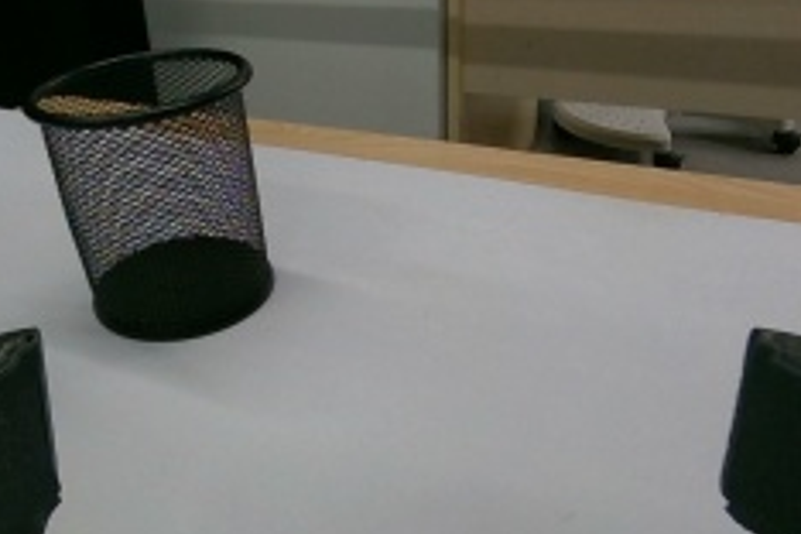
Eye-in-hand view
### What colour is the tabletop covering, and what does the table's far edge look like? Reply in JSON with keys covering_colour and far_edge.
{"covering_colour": "white", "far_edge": "light wood"}

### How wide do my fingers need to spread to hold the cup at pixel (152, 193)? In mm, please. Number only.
76

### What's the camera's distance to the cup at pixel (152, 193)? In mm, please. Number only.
282

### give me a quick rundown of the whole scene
A black mesh holder stands on a white surface with a wooden edge, toward the left of the view. Two dark gripper fingers show at the lower left and lower right. Behind the table there are pale panels and part of a light-coloured seat or base near the floor.

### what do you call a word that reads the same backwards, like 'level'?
A word that reads the same backwards is called a palindrome.

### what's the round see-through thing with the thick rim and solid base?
It's an empty mesh pen holder.

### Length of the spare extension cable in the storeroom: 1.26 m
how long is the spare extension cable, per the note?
The note gives the spare extension cable's length as 1.26 m.

